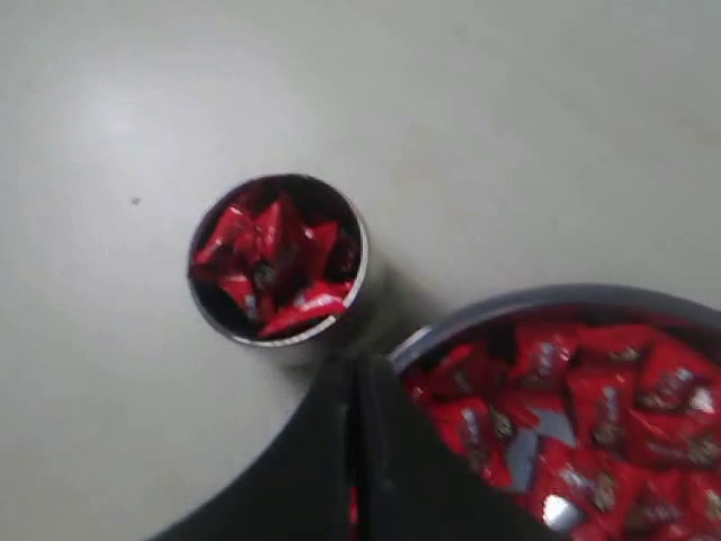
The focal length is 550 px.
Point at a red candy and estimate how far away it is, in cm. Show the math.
Pixel: (602, 395)
Edge pixels: (598, 445), (601, 371)
Size in the image = sqrt((601 - 598)**2 + (445 - 371)**2) = 74 px
Physical size ~ 3.1 cm
Depth = focal length * physical size / size in the image = 550 * 3.1 / 74 = 23.0 cm
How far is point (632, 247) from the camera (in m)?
0.262
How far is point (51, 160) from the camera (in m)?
0.304
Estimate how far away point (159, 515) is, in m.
0.250
